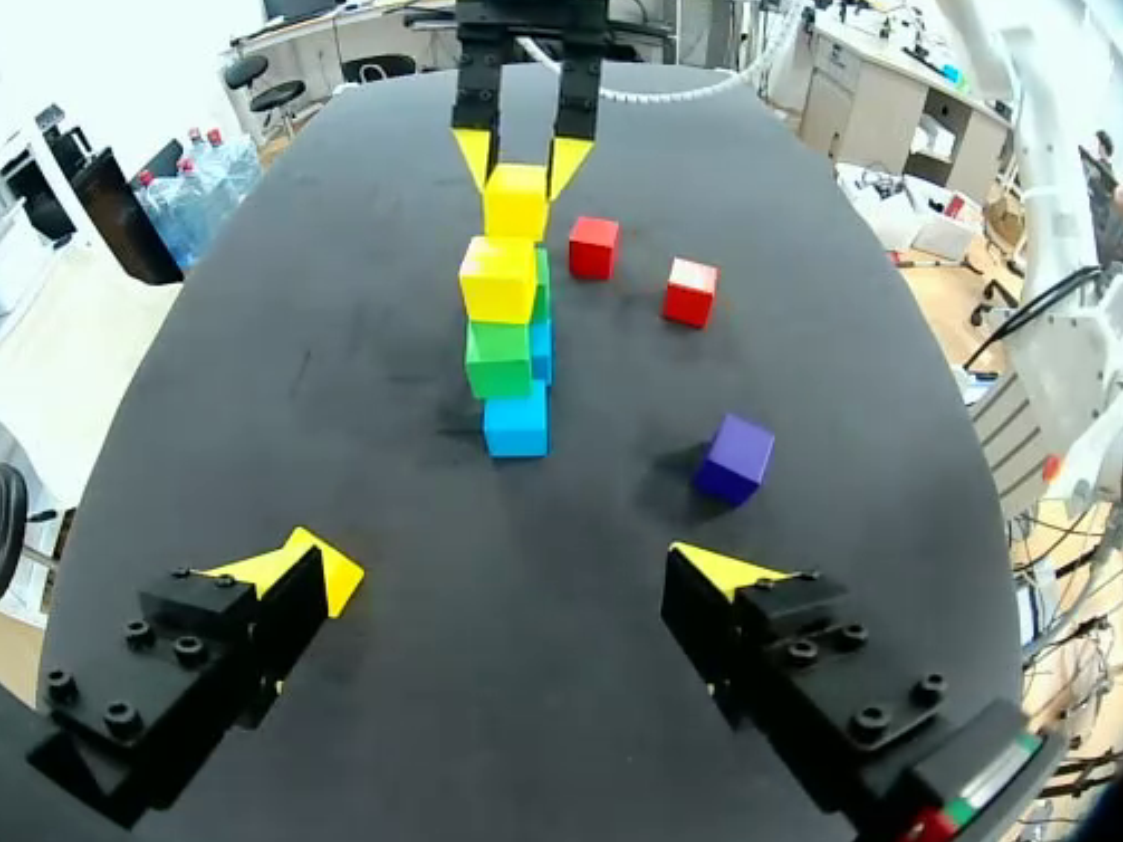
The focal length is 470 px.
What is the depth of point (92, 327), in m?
0.810
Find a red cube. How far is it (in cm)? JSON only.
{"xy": [592, 235], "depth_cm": 30.8}
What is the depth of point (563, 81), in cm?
19.9
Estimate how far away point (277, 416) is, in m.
0.283
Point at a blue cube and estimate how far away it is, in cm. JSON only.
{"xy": [512, 423], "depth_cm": 22.8}
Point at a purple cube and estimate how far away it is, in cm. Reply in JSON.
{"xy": [731, 474], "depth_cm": 20.1}
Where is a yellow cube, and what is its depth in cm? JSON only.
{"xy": [498, 266], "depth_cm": 20.8}
